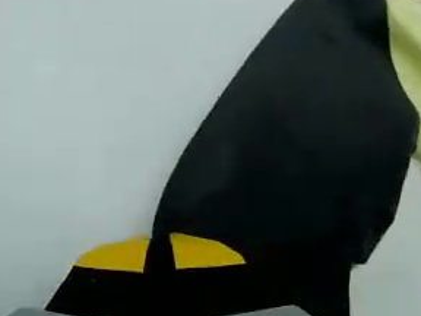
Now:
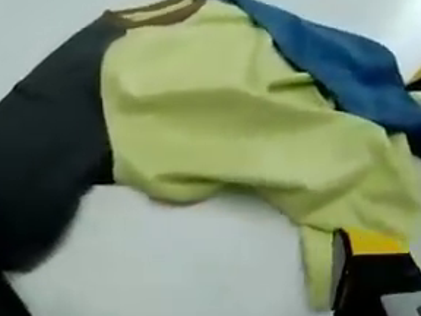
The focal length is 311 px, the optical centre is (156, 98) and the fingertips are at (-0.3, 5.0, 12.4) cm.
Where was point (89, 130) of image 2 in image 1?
[391, 94]
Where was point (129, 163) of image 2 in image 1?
out of view
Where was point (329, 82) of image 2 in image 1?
out of view
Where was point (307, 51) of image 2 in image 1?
out of view
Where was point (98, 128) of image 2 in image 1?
[399, 93]
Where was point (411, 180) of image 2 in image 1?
out of view
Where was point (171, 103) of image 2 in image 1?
out of view
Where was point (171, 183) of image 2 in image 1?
out of view
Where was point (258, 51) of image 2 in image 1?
out of view
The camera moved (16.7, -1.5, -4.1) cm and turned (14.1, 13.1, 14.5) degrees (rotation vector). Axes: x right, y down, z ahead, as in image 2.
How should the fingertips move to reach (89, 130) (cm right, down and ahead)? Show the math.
Same point in image 1: (391, 94)
Lens distortion: too large to triangulate
Depth ≈ 23.3 cm
Right of the camera = (x - centre x) · depth / focal length = (89 - 156) · 23.3 / 311 = -5.0 cm
Down from the camera = (y - centre y) · depth / focal length = (130 - 98) · 23.3 / 311 = 2.4 cm
From the fingertips = (right, down, depth) - fingertips = (-5.0, 2.4, 23.3) - (-0.3, 5.0, 12.4) = (-4.7, -2.6, 10.9) cm
Is that point where the fingertips would close? no
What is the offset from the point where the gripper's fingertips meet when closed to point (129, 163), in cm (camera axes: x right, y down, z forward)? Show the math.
Same point in image 1: out of view, so can't triangulate
Depth ≈ 21.1 cm
Right of the camera = (x - centre x) · depth / focal length = (129 - 156) · 21.1 / 311 = -1.8 cm
Down from the camera = (y - centre y) · depth / focal length = (163 - 98) · 21.1 / 311 = 4.4 cm
From the fingertips = (right, down, depth) - fingertips = (-1.8, 4.4, 21.1) - (-0.3, 5.0, 12.4) = (-1.5, -0.6, 8.7) cm
Is that point where the fingertips would close? no
